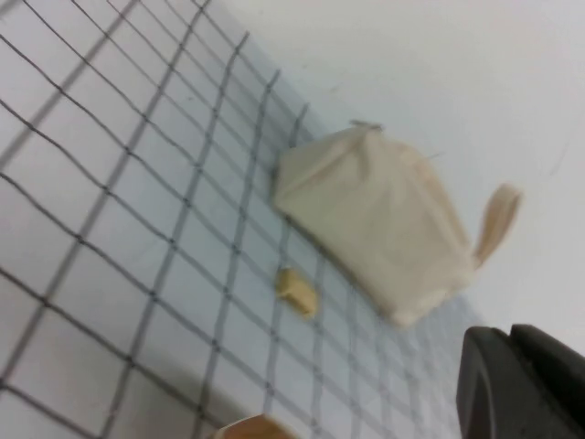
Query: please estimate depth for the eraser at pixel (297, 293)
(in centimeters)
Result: The depth is 41.2 cm.
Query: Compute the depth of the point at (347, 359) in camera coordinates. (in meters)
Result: Looks like 0.453 m.
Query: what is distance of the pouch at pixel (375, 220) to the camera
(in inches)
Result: Somewhere near 18.0 in.
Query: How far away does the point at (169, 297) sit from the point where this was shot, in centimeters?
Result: Maybe 30.7 cm.
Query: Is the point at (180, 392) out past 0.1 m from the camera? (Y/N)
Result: Y.
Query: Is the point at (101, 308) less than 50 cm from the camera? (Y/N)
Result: Y.
